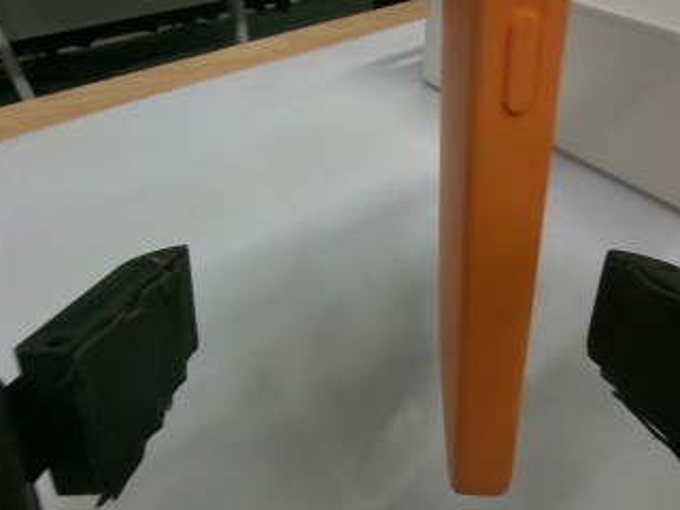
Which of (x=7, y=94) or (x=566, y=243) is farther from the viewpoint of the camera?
(x=7, y=94)

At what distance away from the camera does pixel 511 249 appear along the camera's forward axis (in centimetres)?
7.3

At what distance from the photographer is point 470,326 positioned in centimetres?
7.9

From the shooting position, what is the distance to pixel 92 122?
342mm

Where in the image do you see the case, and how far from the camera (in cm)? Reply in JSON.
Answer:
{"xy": [489, 245], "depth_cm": 7.3}

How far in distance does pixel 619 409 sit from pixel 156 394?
191mm

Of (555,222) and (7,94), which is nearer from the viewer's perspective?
(555,222)

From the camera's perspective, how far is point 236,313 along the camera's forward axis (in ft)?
0.73

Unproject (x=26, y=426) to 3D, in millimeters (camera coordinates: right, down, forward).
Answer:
(-40, 22, 60)

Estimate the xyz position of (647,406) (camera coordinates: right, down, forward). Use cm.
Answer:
(5.6, 2.7, 8.1)

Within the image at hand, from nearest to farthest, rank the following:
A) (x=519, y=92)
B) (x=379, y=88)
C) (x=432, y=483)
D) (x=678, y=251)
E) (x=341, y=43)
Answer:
(x=519, y=92), (x=432, y=483), (x=678, y=251), (x=379, y=88), (x=341, y=43)

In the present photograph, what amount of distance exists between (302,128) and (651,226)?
0.24 meters

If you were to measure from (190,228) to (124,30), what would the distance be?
198.6 centimetres

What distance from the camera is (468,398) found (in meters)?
0.09

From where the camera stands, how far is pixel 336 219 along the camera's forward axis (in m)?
0.27

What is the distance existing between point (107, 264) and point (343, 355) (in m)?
0.13

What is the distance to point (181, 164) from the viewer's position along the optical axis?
30.6cm

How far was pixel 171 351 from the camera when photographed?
0.277 feet
